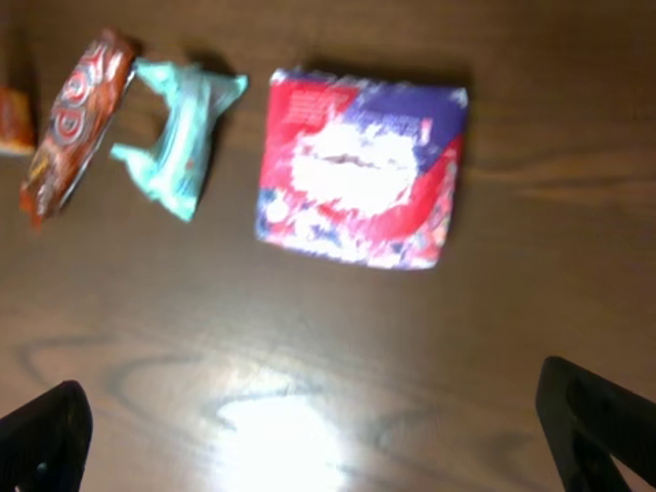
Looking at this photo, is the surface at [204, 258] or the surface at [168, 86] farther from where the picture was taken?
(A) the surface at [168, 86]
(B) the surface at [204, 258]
(B) the surface at [204, 258]
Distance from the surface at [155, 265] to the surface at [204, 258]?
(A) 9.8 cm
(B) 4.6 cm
(B) 4.6 cm
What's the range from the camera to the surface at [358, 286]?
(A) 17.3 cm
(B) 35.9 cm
(B) 35.9 cm
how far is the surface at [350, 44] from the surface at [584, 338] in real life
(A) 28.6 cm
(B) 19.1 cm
(A) 28.6 cm
